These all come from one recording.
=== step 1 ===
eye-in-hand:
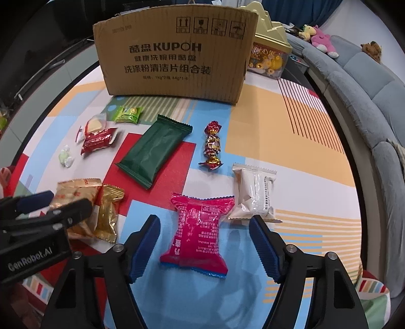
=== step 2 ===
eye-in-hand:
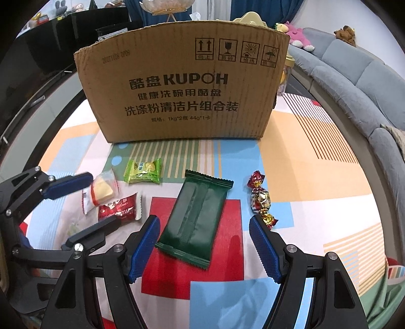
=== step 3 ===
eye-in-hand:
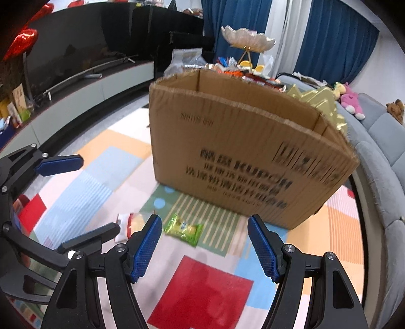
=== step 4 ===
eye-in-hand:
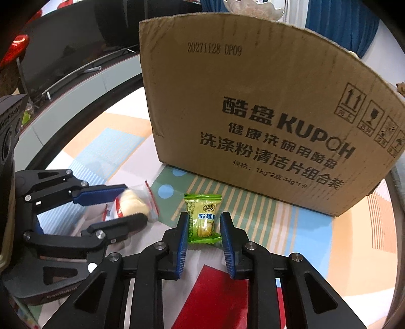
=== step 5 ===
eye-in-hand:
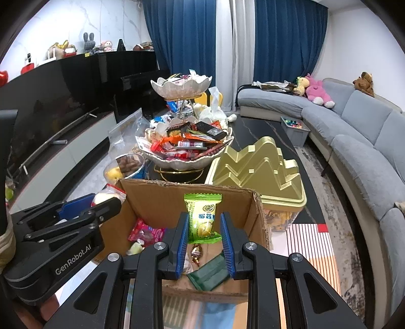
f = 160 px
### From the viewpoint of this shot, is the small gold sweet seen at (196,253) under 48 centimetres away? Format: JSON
{"result": true}

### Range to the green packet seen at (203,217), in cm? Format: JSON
{"result_cm": 11.9}

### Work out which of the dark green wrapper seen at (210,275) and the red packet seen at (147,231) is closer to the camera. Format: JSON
{"result": "dark green wrapper"}

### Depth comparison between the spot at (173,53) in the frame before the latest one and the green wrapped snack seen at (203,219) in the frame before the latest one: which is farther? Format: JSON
{"result": "green wrapped snack seen at (203,219) in the frame before the latest one"}

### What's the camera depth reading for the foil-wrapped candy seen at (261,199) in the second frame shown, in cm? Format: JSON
{"result_cm": 14.5}

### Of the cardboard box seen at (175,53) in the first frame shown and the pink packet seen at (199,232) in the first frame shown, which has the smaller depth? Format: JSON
{"result": "pink packet"}

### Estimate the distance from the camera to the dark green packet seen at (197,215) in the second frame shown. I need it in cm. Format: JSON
{"result_cm": 14.6}

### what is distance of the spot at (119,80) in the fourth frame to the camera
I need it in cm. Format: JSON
{"result_cm": 98.3}

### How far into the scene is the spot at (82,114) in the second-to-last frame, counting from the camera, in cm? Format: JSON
{"result_cm": 81.9}

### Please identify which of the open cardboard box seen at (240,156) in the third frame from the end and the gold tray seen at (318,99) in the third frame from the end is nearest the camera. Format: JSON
{"result": "open cardboard box"}

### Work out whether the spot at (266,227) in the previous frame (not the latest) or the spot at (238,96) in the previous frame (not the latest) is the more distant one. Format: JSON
{"result": "spot at (266,227) in the previous frame (not the latest)"}

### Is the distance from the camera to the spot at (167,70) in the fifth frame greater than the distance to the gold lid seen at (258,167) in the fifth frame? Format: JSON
{"result": true}

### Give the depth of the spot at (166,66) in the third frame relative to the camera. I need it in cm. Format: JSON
{"result_cm": 153.3}

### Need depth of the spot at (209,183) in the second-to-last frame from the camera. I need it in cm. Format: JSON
{"result_cm": 17.0}

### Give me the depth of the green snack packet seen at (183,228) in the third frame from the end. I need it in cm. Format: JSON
{"result_cm": 18.7}

